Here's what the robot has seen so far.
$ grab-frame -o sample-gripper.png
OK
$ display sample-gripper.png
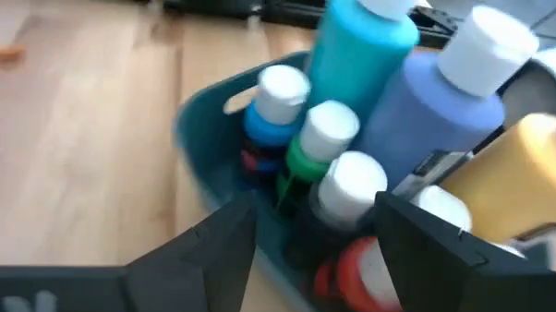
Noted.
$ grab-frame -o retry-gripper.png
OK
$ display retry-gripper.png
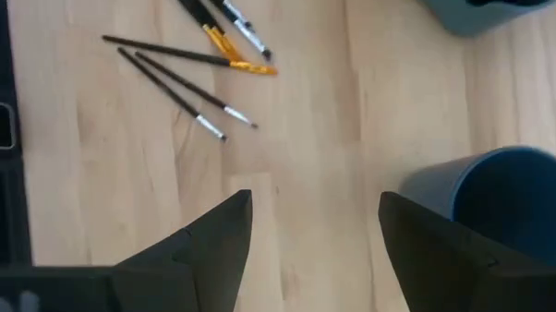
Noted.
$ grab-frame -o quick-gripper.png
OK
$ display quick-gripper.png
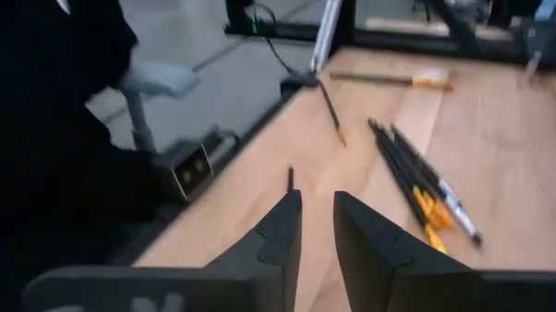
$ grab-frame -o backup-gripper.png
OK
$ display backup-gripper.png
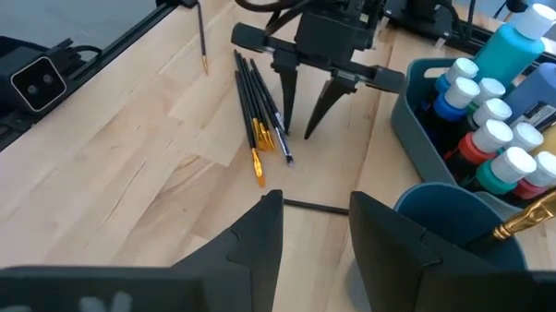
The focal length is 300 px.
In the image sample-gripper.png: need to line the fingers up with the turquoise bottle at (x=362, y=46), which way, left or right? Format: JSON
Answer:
{"estimate": "right"}
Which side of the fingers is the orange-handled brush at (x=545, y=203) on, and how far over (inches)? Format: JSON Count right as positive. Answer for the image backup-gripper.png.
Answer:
{"right_in": 5.1}
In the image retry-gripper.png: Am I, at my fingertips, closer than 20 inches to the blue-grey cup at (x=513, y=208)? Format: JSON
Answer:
{"estimate": true}
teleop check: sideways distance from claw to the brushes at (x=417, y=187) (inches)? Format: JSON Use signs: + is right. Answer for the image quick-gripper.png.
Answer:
{"right_in": 4.3}
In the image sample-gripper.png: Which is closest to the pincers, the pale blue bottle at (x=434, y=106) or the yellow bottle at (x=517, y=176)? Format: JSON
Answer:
{"estimate": "pale blue bottle"}
